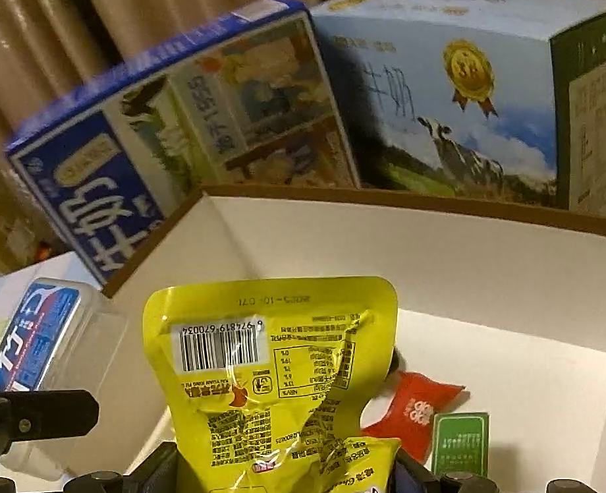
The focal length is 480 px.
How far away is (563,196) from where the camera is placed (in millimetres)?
320

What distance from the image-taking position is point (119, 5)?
1.233 metres

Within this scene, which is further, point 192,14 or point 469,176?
point 192,14

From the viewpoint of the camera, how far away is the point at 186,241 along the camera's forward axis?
0.405 m

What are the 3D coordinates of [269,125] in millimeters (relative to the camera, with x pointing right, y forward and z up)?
(-28, 428, 108)

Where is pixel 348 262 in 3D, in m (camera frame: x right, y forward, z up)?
(0.035, 0.388, -0.012)

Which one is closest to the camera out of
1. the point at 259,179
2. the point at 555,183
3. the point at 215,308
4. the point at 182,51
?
the point at 215,308

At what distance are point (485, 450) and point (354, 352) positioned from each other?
0.477 feet

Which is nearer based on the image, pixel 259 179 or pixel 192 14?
pixel 259 179

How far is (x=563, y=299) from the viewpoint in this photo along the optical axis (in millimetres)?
292

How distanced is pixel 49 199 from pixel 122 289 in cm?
12.0

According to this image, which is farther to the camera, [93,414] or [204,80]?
[204,80]

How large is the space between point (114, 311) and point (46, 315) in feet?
0.100

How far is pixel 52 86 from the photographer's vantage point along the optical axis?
4.449ft

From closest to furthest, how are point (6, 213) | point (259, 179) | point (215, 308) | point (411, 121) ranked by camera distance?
1. point (215, 308)
2. point (411, 121)
3. point (259, 179)
4. point (6, 213)

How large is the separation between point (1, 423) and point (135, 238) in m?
0.323

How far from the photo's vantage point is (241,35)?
377 millimetres

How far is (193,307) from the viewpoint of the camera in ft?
0.430

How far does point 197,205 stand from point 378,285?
0.297 meters

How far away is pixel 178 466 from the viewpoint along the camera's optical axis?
0.116 m

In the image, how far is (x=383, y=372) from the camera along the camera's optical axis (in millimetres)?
131

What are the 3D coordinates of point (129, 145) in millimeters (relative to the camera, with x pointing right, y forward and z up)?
(-144, 395, 89)

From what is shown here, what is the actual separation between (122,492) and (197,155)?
1.185ft
